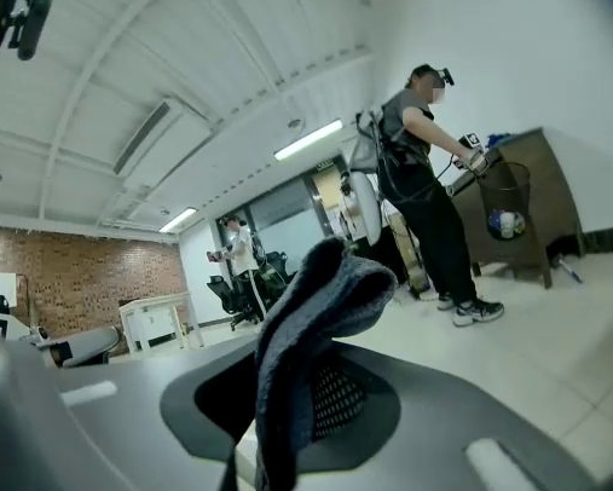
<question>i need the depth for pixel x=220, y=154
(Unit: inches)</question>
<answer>109 inches</answer>
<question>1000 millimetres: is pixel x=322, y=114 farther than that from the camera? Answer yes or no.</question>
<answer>Yes</answer>
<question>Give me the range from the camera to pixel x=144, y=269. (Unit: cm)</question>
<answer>329 centimetres</answer>
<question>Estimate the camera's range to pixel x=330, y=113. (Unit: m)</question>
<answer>2.80 metres</answer>
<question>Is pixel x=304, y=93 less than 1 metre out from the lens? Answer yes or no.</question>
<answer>No</answer>
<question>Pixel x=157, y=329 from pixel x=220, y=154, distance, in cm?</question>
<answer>361 centimetres</answer>
